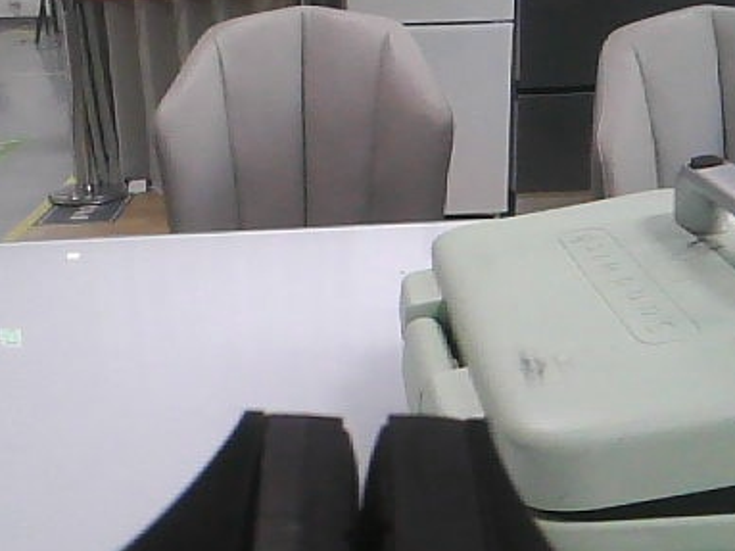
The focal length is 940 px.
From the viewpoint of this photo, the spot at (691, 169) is 1.6ft away.
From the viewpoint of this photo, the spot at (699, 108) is 4.6ft away.
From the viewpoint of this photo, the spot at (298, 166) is 5.4ft away.
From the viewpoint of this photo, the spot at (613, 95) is 4.4ft away.
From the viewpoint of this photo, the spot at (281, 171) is 5.4ft away.
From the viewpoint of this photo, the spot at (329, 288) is 2.5ft away.
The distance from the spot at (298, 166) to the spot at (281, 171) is 0.1ft.
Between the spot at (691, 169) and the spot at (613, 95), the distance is 2.9ft.
